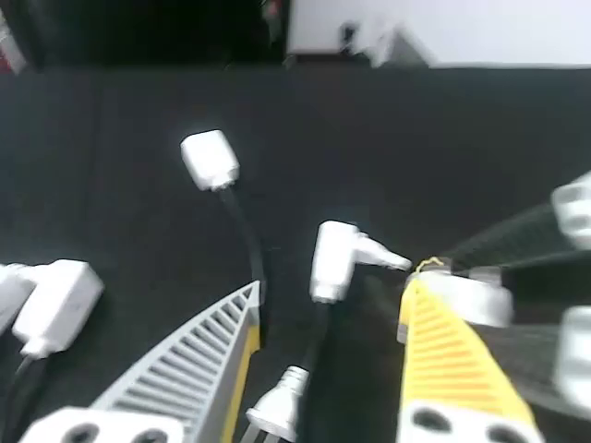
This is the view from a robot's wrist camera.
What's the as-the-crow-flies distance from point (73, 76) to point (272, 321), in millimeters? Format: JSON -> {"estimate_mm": 329}
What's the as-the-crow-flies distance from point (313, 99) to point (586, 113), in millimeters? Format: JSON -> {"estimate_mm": 310}
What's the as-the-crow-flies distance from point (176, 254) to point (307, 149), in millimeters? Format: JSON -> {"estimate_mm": 158}
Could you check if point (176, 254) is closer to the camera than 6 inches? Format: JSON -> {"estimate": false}
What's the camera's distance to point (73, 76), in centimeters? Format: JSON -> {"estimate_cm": 42.5}
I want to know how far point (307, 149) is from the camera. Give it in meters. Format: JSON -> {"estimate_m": 0.390}
